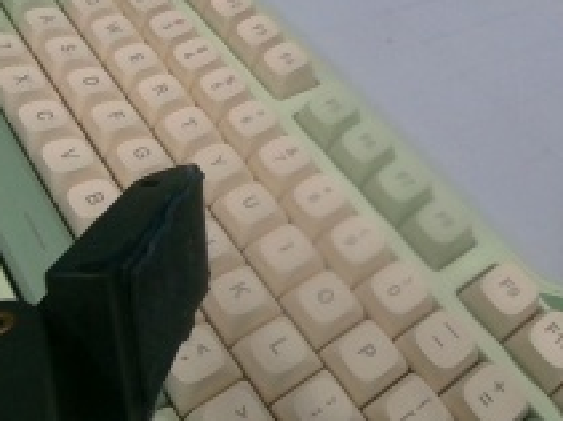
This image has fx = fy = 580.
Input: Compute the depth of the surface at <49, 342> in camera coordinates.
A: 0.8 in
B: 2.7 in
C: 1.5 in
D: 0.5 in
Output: B: 2.7 in
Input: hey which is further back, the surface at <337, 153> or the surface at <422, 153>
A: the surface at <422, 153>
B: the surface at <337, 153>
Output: A: the surface at <422, 153>
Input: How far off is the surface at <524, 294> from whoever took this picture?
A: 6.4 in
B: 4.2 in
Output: A: 6.4 in
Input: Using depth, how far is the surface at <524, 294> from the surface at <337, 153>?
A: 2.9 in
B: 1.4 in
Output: A: 2.9 in
